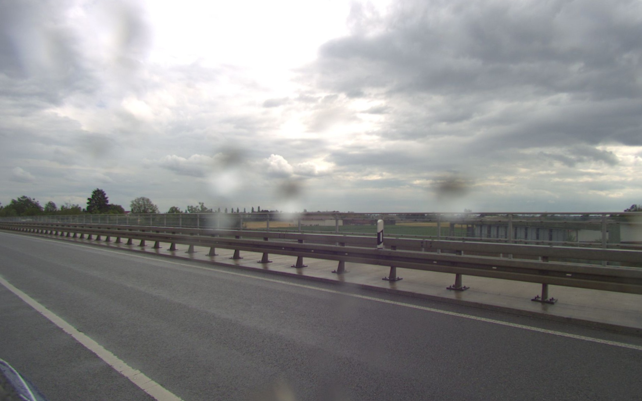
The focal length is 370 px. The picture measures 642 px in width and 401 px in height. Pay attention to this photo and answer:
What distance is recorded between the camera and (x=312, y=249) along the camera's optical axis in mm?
8485

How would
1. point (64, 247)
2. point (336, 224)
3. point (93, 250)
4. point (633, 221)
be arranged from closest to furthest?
point (633, 221), point (336, 224), point (93, 250), point (64, 247)

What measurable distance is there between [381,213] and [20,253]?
46.0 ft

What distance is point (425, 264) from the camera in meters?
6.56

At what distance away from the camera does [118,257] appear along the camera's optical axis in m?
12.3

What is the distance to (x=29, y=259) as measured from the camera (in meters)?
11.9

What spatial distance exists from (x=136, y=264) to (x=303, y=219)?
568cm

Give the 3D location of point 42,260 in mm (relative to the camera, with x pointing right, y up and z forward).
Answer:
(-8709, -1836, 11350)

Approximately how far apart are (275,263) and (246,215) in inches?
257

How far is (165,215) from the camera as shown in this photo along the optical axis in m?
20.8

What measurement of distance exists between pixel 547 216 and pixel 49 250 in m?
17.7

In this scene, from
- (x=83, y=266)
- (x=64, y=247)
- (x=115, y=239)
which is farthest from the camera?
(x=115, y=239)

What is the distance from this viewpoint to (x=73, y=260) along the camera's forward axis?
11.5 m

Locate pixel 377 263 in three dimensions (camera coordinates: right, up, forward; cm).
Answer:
(113, -123, 734)

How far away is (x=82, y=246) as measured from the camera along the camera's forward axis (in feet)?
53.6

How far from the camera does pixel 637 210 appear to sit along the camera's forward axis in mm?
7340

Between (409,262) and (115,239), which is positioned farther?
(115,239)

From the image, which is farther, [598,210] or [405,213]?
[405,213]

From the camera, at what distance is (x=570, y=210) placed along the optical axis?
26.4 feet

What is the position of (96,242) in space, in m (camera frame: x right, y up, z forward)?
(-10.91, -2.00, 17.73)

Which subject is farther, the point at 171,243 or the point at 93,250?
the point at 93,250

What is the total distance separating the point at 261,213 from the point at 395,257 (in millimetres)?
8912

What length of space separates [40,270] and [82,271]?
3.57ft
